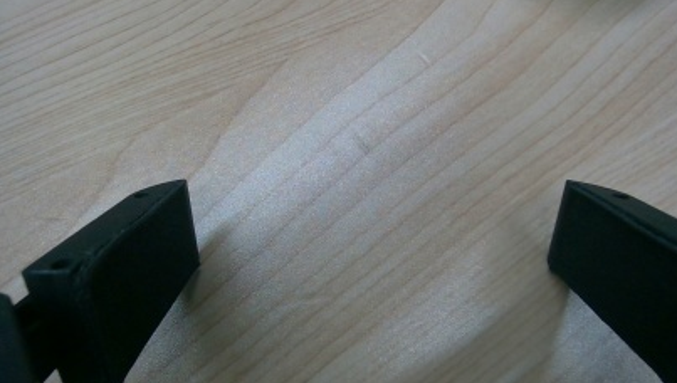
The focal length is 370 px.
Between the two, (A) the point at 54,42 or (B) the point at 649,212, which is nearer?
(B) the point at 649,212

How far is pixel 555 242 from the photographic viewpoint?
0.090 metres

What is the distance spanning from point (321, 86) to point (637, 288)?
96 mm

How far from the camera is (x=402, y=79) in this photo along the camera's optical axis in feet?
0.393

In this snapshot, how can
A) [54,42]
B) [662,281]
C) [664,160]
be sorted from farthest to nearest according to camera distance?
[54,42] > [664,160] > [662,281]

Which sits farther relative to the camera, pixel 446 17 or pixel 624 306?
pixel 446 17

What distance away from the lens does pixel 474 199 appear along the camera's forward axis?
102 millimetres

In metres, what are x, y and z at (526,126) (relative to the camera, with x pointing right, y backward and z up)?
(0.058, -0.112, 0.020)

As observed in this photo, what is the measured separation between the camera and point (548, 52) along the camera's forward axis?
124mm

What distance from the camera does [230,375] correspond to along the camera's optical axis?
84 mm

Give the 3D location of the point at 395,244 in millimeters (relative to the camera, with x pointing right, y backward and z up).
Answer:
(15, -97, -14)

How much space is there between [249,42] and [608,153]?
121mm

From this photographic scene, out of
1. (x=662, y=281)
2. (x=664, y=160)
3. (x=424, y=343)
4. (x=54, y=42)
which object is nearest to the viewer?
(x=662, y=281)

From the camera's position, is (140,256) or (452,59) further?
(452,59)

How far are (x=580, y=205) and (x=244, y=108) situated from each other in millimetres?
94

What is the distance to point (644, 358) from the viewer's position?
63 mm

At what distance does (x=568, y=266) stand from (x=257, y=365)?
75 millimetres

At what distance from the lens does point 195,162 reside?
0.108m

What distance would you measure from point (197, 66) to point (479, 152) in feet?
0.315

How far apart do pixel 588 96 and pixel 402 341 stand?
3.88 inches

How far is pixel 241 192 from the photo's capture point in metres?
0.104

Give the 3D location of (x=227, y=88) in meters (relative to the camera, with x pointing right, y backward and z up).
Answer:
(-0.036, -0.119, 0.034)

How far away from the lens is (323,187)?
104mm
